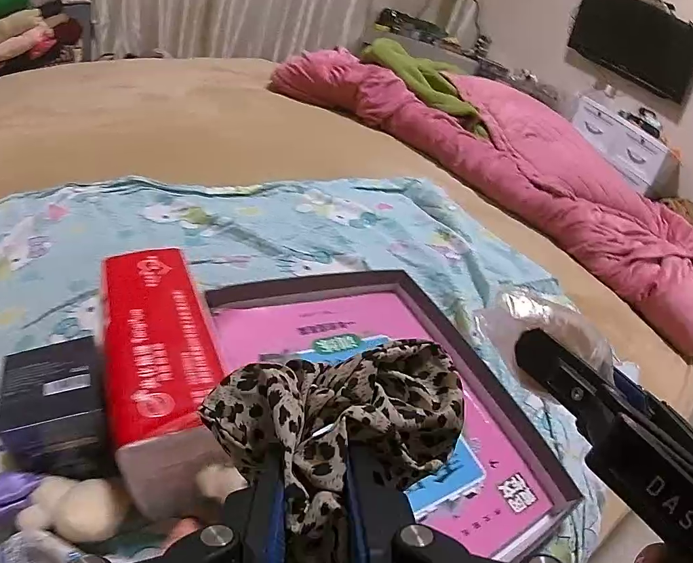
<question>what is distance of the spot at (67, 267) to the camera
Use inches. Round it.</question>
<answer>15</answer>
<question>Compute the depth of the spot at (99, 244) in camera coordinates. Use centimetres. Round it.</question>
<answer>42</answer>
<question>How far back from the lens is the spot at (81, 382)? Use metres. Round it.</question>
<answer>0.21</answer>
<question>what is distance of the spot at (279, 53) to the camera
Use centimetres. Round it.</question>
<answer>271</answer>
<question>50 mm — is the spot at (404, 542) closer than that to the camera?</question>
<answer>No</answer>
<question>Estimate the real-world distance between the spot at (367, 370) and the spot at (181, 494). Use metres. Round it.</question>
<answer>0.16</answer>
